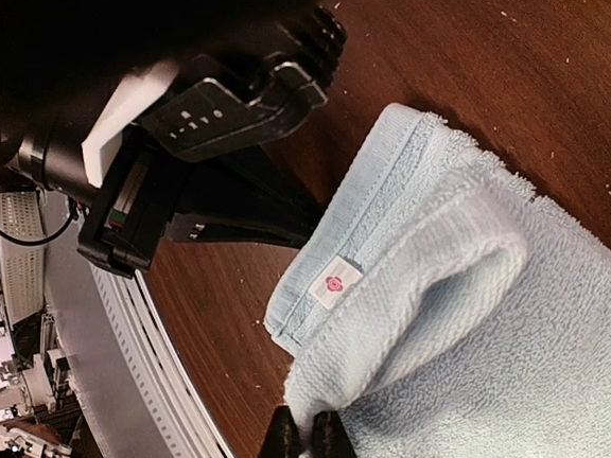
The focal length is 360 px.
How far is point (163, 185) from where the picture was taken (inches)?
4.8 in.

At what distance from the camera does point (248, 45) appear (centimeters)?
6.3 cm.

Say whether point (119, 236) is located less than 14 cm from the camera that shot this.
Yes.

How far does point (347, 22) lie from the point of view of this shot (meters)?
0.166 m.

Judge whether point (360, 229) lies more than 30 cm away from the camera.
No.

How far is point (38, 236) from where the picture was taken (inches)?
24.0 in.

